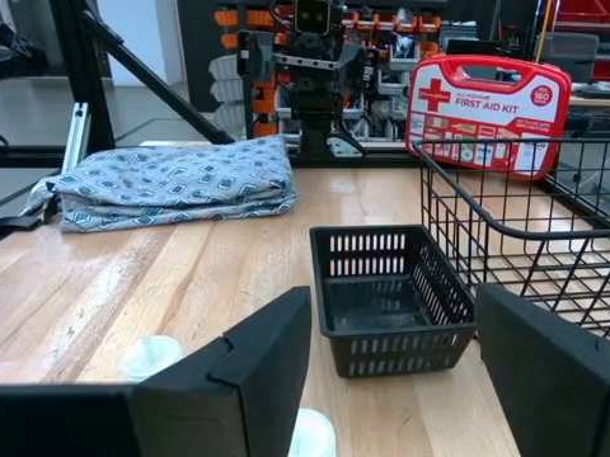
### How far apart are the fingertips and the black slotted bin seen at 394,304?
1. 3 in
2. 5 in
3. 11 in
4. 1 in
3

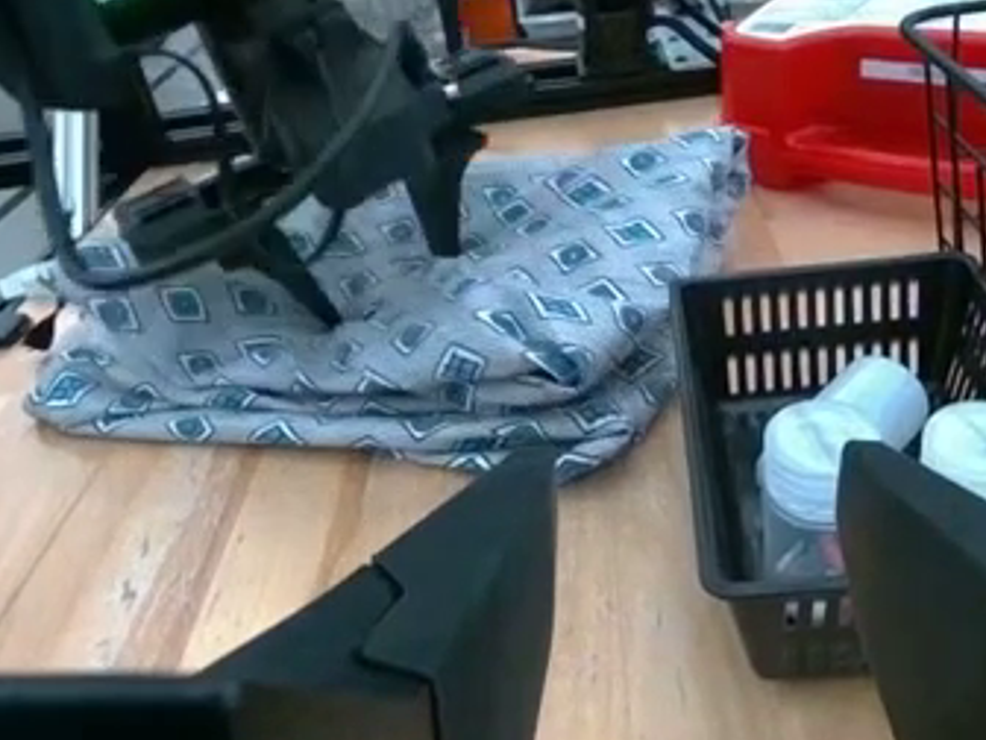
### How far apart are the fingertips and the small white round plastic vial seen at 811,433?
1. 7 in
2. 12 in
1

